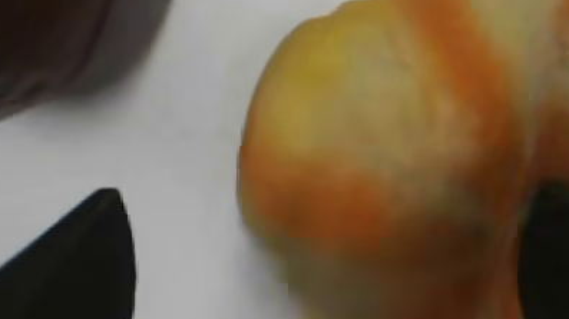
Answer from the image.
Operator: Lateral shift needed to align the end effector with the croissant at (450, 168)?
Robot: 1.7 cm to the right
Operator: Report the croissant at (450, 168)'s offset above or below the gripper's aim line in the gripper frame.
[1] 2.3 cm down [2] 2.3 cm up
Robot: 2
